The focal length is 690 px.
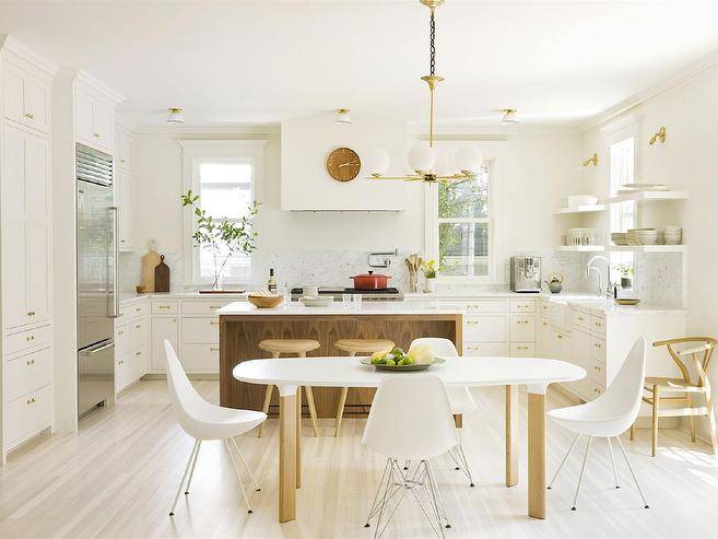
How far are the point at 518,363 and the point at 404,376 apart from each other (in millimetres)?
1005

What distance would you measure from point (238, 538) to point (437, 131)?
5.38 m

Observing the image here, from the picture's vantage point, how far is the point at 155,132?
7.70 m

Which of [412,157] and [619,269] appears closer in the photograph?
[412,157]

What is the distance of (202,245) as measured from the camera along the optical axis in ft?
25.3

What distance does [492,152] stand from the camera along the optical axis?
7679 mm

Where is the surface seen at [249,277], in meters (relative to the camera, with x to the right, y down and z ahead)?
(-1.23, 0.09, 7.76)

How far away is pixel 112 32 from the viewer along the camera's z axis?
4.36 metres

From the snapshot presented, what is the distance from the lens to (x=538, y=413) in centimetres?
356

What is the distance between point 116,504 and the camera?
3702 mm

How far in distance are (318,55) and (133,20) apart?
4.15 ft

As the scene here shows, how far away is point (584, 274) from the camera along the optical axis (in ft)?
25.2

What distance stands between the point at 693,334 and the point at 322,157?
155 inches

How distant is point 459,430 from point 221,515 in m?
2.20

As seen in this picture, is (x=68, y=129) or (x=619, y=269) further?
(x=619, y=269)

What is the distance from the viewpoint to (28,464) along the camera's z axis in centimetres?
442

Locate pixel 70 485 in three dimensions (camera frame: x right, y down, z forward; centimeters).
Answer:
(-167, 125, 401)

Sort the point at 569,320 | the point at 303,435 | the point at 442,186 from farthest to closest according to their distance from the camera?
1. the point at 442,186
2. the point at 569,320
3. the point at 303,435

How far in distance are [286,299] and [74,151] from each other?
201cm

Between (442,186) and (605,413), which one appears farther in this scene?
(442,186)

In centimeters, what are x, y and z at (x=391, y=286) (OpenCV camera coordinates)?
(37, 20, 770)

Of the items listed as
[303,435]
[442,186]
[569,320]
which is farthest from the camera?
[442,186]

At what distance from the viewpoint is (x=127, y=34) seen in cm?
440
